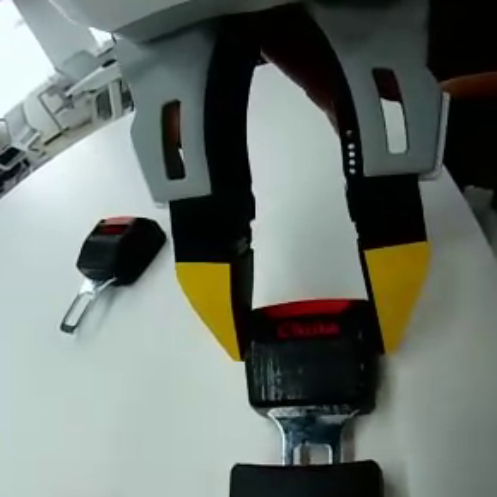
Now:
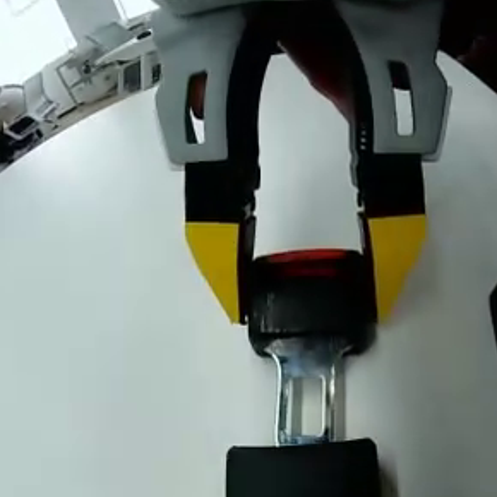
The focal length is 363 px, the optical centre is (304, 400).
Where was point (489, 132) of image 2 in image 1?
hidden
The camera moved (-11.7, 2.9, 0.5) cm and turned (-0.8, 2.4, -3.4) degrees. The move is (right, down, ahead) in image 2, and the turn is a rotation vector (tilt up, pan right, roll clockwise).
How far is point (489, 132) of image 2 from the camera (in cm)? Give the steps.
Match in image 1: hidden, so can't triangulate
Estimated depth ≈ 20.6 cm
